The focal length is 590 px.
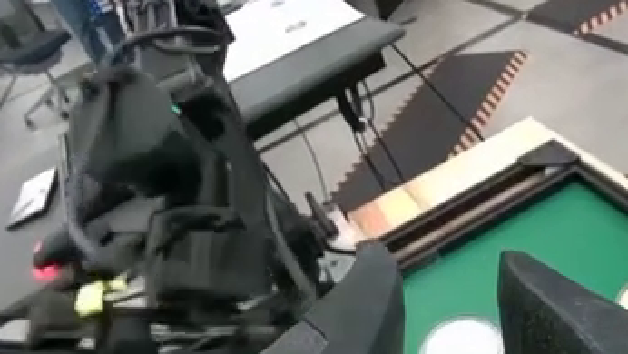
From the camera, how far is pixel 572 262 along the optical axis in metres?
0.62

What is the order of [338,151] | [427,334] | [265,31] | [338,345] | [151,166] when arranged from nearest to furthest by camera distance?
1. [338,345]
2. [151,166]
3. [427,334]
4. [265,31]
5. [338,151]

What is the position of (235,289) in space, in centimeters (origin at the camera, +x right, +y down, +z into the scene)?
(-4.9, 7.2, 38.8)

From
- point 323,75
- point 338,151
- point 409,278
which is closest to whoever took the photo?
point 409,278

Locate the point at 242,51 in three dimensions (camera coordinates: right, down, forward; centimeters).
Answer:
(-13.0, -23.6, 113.7)

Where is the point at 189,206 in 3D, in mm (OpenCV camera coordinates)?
(-79, 19, 400)

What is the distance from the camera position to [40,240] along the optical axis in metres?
1.02

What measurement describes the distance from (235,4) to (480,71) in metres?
1.83

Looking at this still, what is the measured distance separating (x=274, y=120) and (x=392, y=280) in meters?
0.89

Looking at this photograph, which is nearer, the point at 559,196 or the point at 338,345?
the point at 338,345

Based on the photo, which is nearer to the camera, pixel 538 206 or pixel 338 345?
pixel 338 345

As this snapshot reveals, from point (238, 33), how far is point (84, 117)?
0.86 m

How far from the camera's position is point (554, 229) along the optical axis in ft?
2.21

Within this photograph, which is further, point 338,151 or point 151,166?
point 338,151

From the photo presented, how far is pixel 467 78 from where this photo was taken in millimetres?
2885

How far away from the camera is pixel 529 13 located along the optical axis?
321.6 cm

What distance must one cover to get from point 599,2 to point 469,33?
0.73 m

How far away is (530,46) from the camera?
9.470 ft

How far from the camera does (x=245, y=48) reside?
3.763 ft

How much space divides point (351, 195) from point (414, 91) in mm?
898

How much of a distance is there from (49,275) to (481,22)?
3.00 m

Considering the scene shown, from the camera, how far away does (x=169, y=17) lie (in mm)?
575

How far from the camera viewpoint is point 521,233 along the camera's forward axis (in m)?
0.69
